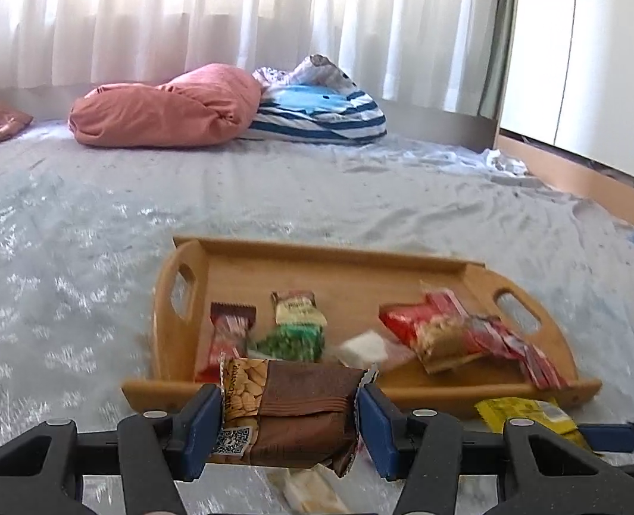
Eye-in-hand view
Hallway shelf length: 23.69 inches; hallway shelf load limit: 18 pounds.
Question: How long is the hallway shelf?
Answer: The hallway shelf is 23.69 inches long.

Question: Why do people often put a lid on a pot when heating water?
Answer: A lid traps heat, so the water boils sooner.

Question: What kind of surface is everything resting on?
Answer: Everything is resting on a bed with a pale grey patterned cover.

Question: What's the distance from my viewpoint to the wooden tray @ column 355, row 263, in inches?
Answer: 19.9

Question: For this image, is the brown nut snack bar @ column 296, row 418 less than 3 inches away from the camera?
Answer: no

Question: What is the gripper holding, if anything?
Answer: A brown packaged snack

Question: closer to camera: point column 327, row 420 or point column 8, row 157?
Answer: point column 327, row 420

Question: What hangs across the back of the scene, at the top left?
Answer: A sheer white curtain hangs there.

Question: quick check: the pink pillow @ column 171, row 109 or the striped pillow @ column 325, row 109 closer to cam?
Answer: pink pillow

